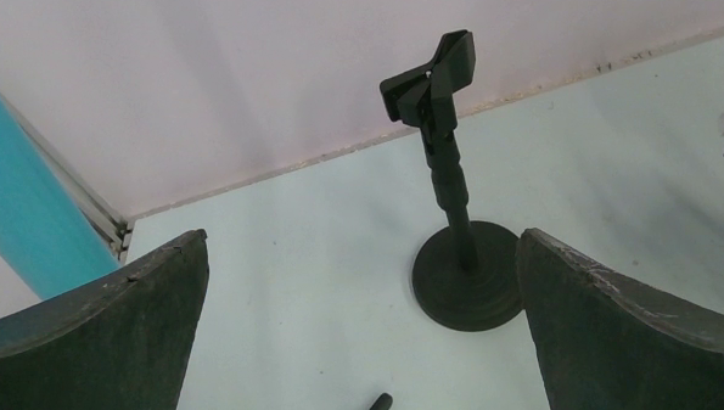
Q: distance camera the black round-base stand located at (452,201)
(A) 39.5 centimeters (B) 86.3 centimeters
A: A
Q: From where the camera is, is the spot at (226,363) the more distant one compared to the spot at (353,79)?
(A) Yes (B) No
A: B
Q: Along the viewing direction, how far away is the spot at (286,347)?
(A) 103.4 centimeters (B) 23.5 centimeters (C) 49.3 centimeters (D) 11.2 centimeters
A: C
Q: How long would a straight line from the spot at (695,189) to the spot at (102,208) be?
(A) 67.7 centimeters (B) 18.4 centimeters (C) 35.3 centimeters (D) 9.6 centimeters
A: A
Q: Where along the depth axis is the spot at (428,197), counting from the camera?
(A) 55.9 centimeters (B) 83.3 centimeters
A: A
